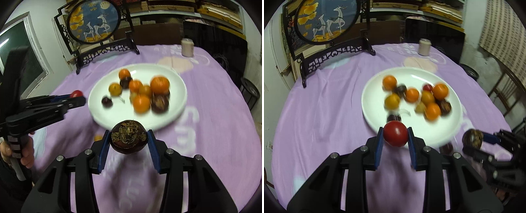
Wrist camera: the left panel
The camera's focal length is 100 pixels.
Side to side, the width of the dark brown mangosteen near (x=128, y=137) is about 4.3 cm.
